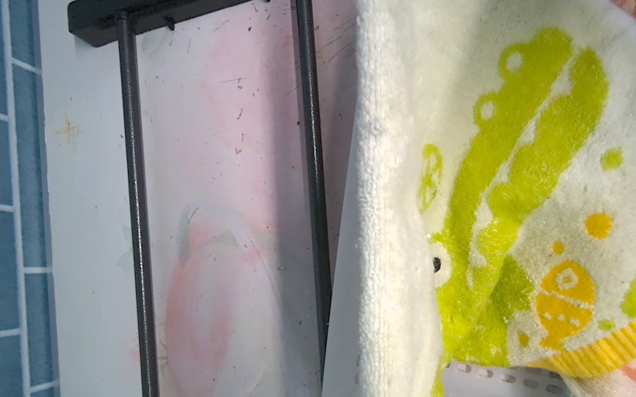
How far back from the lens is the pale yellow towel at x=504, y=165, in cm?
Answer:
18.8 cm
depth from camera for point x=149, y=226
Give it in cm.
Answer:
39.6 cm
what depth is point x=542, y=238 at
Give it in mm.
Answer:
176 mm
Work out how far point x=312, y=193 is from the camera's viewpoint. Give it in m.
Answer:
0.313 m
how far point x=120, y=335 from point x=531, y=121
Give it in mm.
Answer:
407 mm
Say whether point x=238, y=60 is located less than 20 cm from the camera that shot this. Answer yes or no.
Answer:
No
